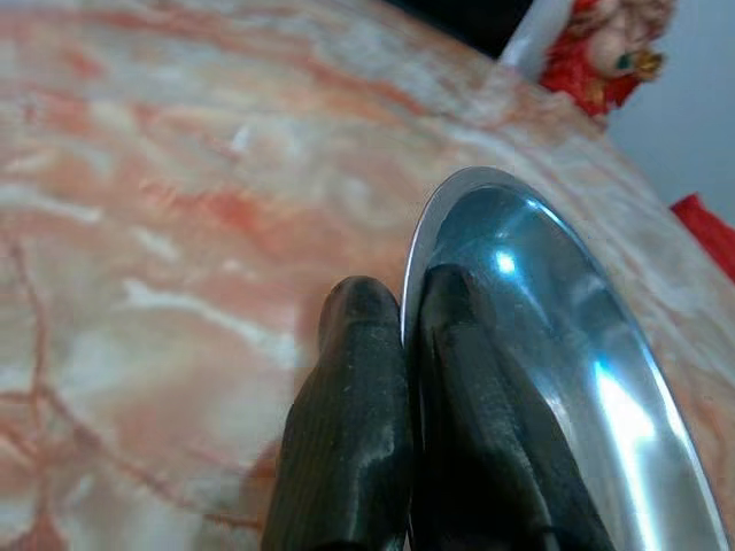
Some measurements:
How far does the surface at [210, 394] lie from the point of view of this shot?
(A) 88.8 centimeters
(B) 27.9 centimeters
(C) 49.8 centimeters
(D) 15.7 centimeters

D

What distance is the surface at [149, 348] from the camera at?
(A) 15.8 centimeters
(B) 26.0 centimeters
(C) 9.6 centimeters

A

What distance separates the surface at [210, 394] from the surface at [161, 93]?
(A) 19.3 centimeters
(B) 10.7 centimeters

A

